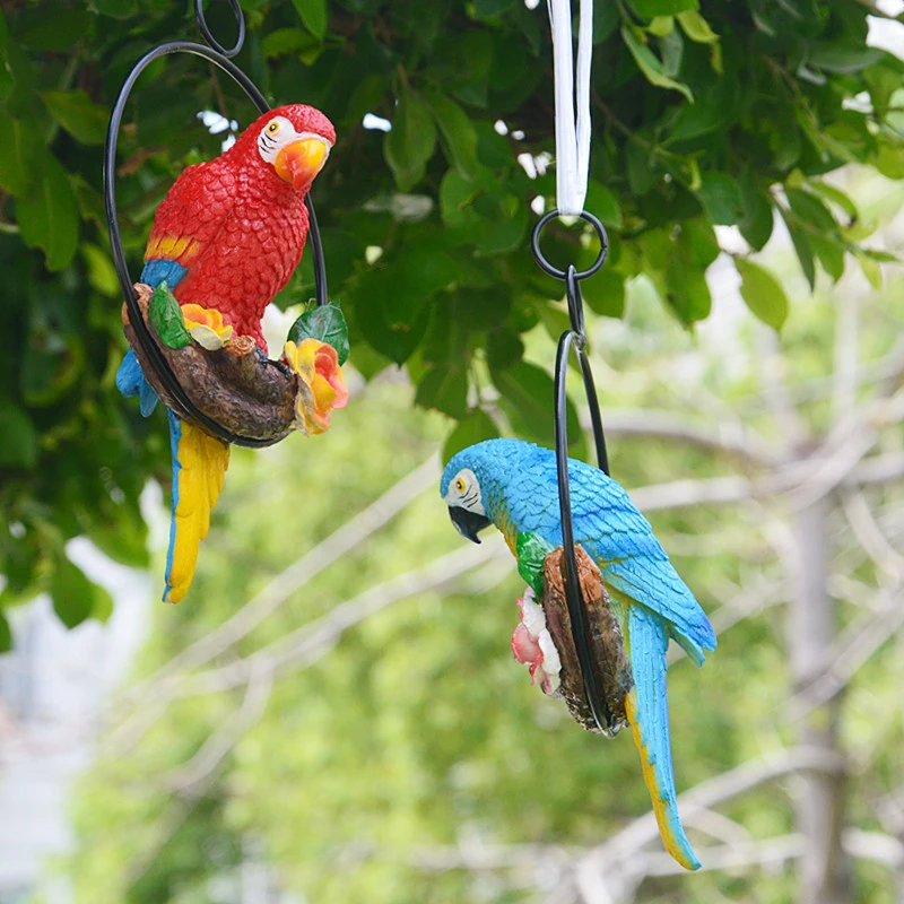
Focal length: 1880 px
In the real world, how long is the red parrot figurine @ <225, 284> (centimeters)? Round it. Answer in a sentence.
The longest measurement of the red parrot figurine @ <225, 284> is around 21 cm.
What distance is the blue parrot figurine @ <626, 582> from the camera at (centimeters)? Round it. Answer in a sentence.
The blue parrot figurine @ <626, 582> has a depth from the camera of 76 cm.
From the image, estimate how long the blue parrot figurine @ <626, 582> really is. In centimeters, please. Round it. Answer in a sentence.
The true length of the blue parrot figurine @ <626, 582>, not its pixel size, is 19 cm.
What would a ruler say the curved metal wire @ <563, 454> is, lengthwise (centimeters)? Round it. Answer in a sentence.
Based on the photo, the length of the curved metal wire @ <563, 454> is estimated at 21 cm.
